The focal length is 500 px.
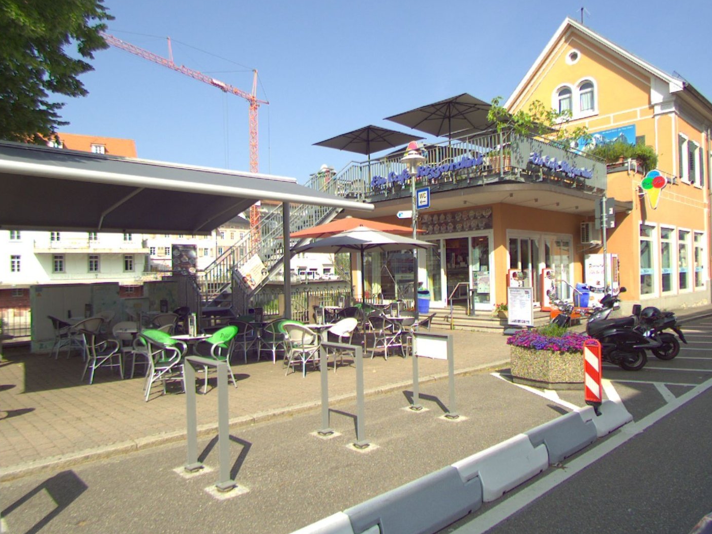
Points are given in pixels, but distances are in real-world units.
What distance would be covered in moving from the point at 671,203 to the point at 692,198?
10.3ft

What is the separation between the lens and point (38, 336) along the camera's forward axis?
981 cm

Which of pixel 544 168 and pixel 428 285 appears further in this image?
pixel 428 285

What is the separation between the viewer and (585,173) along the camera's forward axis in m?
15.8

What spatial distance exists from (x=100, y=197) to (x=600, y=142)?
1664 centimetres

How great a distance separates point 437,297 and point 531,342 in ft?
29.2

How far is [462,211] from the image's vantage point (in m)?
15.0

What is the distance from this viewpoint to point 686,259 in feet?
74.2

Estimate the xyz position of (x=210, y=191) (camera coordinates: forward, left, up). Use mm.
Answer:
(6463, 1897, 947)

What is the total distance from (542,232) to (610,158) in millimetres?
4549

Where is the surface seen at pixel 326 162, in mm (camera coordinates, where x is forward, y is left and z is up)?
(18289, 1100, 3636)

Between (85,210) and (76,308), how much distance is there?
225 cm

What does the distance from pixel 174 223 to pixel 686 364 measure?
1026 cm

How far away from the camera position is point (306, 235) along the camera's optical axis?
1471 cm

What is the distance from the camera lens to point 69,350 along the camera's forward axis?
934 centimetres

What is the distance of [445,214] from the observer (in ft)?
50.7

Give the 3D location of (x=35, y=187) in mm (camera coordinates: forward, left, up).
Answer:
(8033, 5367, 1283)

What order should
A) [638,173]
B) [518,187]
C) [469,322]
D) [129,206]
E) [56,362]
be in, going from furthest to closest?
[638,173], [469,322], [518,187], [129,206], [56,362]

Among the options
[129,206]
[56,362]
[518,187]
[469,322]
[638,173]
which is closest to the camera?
[56,362]

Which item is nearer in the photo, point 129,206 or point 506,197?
point 129,206

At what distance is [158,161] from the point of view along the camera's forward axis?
815 centimetres

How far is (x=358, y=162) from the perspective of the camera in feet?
55.3
